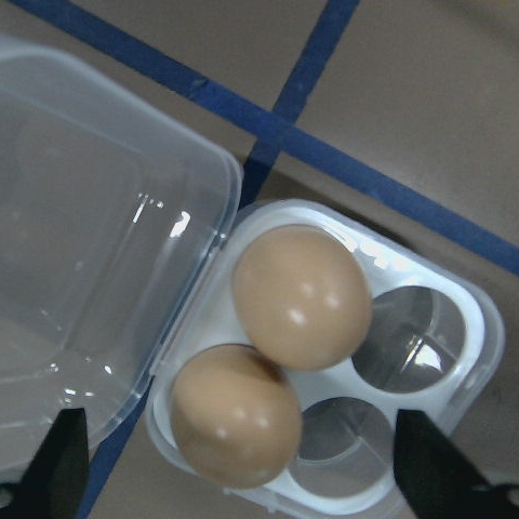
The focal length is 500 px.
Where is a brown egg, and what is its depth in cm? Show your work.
Location: (236, 424)
Edges: (202, 352), (267, 481)
Apparent size = √((267 - 202)² + (481 - 352)²) = 144 px
Real size ≈ 4.4 cm
Depth = focal length × real size / apparent size = 500 × 4.4 / 144 = 15.3 cm
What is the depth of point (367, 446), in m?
0.198
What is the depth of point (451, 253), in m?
0.200
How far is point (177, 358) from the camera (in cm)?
16.9
